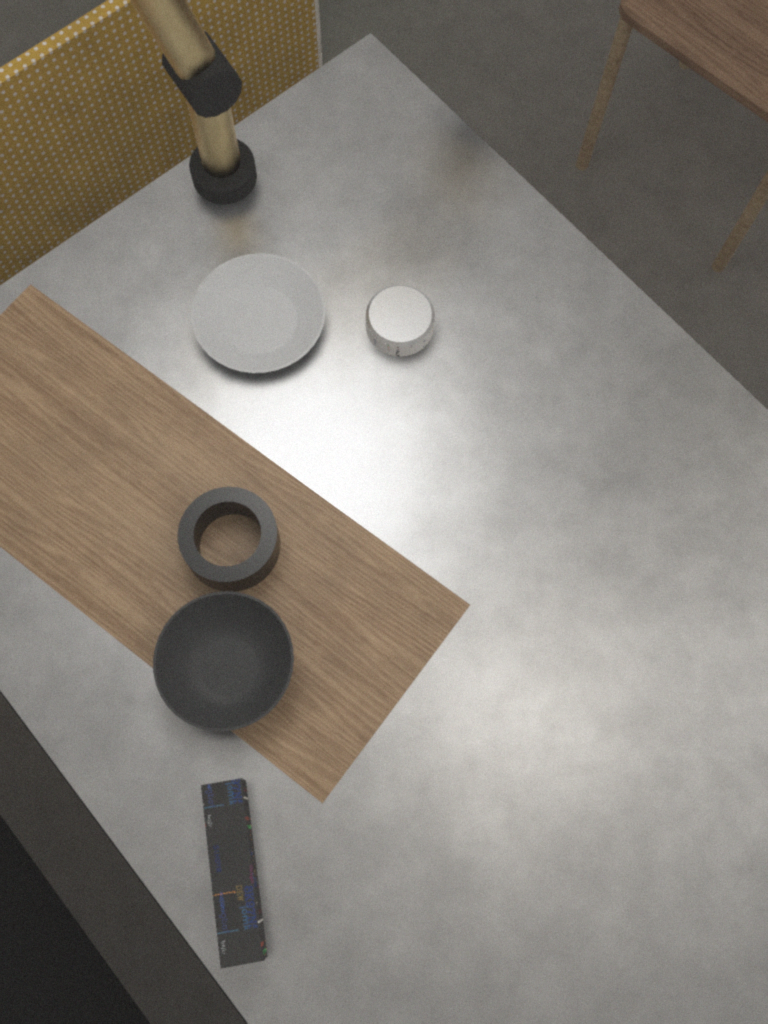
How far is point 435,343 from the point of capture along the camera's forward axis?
1.270 m

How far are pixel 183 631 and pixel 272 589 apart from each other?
11.1cm

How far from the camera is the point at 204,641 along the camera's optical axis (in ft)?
3.755

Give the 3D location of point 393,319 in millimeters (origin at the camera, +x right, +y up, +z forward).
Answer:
(12, 235, 1240)

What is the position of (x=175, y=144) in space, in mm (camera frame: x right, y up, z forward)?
(-316, 557, 1542)

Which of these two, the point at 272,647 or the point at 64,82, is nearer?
the point at 272,647

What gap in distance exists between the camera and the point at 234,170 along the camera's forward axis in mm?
1297

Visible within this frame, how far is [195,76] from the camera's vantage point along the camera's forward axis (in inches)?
44.20

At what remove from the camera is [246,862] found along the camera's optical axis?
103.9 cm

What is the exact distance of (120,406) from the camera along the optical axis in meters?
1.237

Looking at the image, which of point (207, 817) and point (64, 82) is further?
point (64, 82)

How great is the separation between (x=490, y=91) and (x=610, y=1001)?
1.954m

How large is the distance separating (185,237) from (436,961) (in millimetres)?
914

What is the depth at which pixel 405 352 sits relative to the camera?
1250mm

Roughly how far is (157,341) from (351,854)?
65.4 centimetres

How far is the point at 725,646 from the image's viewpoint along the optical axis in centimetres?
115.6

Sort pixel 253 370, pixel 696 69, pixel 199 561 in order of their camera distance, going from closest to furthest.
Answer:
pixel 199 561 → pixel 253 370 → pixel 696 69

